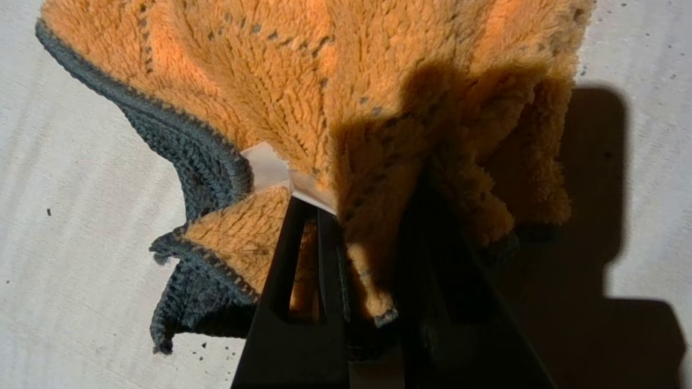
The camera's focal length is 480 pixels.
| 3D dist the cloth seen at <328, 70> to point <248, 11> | 2.4 cm. |
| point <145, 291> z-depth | 15.3 cm. |
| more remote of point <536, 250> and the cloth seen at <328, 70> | Point <536, 250>. |
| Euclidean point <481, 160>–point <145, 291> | 11.2 cm. |
